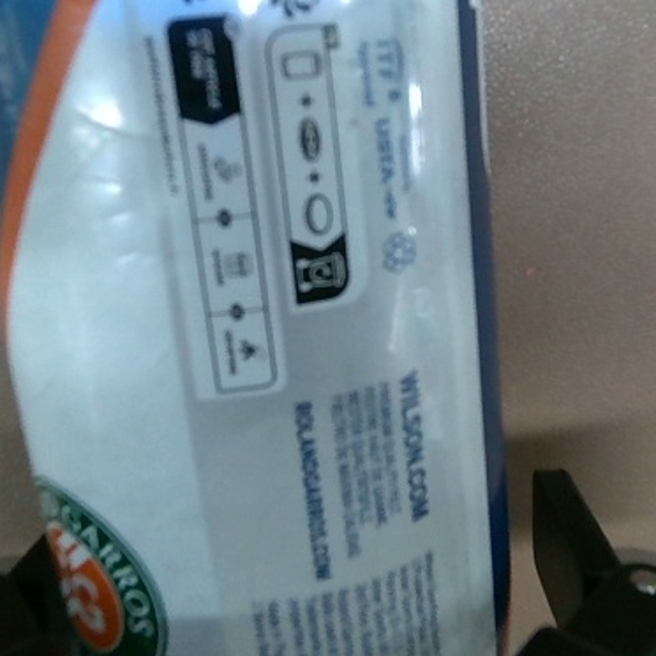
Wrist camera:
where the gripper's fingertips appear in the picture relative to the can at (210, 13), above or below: below
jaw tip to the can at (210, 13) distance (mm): 122
